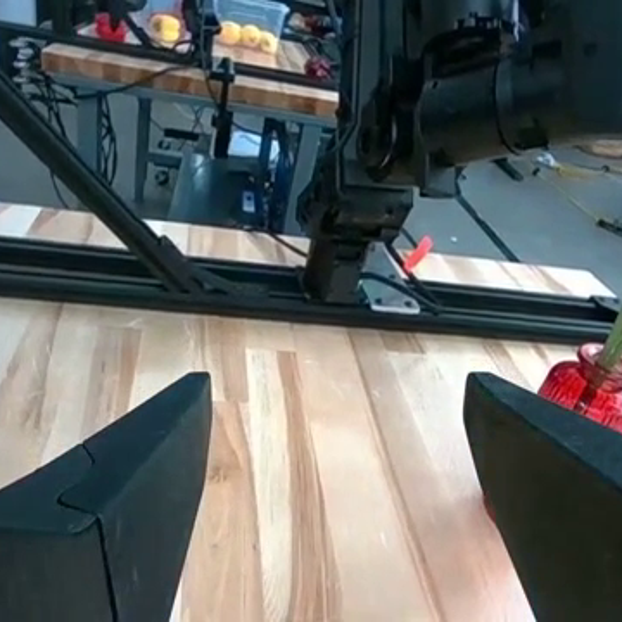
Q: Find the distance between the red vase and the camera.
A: About 31.6 centimeters
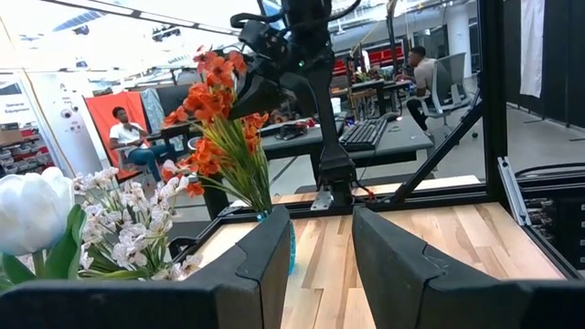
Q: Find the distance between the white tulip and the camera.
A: About 28.3 centimeters
